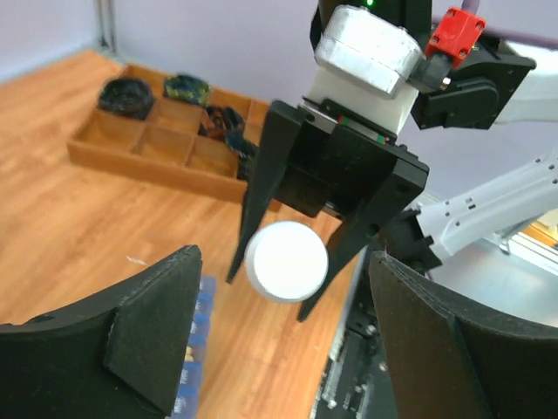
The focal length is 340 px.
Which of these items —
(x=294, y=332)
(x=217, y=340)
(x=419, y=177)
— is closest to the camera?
(x=419, y=177)

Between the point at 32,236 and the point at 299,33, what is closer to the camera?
the point at 32,236

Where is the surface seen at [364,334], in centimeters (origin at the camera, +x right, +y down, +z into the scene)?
(11.6, 17.7, 49.4)

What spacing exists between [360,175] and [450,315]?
0.483 ft

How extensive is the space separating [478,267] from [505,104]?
1.622 feet

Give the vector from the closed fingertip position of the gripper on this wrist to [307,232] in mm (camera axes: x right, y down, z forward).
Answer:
(13, -8, 38)

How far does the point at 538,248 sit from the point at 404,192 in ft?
2.49

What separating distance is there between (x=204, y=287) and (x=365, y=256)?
0.28 meters

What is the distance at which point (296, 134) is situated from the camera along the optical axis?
0.19 meters

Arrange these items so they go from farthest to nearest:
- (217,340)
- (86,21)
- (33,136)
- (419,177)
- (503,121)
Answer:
(86,21) → (33,136) → (217,340) → (503,121) → (419,177)

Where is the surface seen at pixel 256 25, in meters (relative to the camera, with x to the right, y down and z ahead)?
(-0.055, -0.374, 0.678)

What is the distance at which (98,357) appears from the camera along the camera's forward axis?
7.0 cm

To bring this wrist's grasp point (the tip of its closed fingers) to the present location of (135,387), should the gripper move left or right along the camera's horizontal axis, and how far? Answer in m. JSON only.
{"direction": "left", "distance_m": 0.038}

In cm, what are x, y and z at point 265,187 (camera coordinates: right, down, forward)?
(-1.2, -1.6, 21.3)

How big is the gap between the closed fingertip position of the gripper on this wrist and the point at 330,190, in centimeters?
10.2

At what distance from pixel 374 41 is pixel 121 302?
13.8cm

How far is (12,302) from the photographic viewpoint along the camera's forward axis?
39.2cm

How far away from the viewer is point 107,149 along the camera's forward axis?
0.52 metres

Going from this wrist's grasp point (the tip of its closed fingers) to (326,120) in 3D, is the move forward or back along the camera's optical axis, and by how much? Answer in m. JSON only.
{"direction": "forward", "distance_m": 0.052}

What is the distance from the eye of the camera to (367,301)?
531 millimetres

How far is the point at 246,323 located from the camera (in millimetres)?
460

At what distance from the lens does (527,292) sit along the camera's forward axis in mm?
666

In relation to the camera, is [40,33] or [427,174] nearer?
[427,174]

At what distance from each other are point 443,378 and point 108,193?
1.799 ft

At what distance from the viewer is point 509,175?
1.345 ft

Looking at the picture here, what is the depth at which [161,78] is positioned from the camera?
683mm

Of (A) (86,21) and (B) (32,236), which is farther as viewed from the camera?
(A) (86,21)
